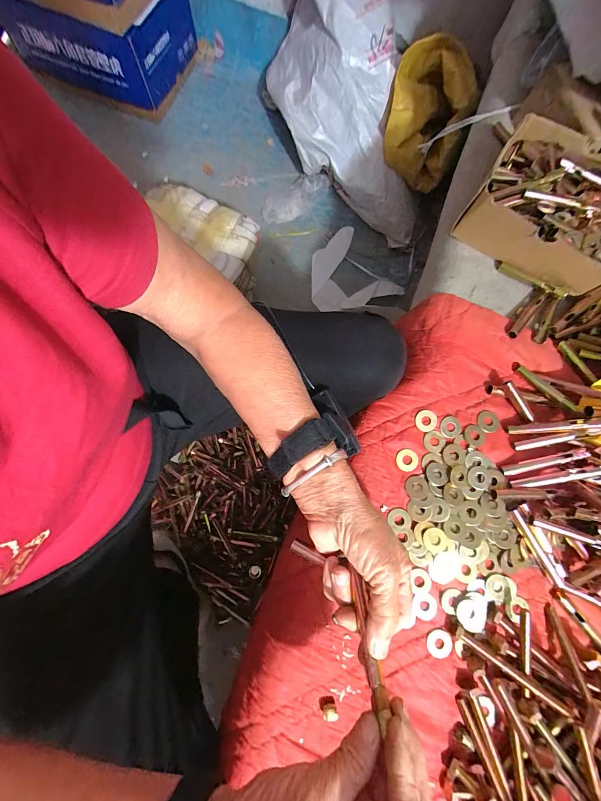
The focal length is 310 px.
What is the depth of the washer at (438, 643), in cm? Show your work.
Opposite edges: (439, 628), (439, 659)
Actual size ≈ 3.1 cm
Size in the image = 659 - 628 = 31 px
Depth = focal length * actual size / size in the image = 310 * 3.1 / 31 = 31.0 cm
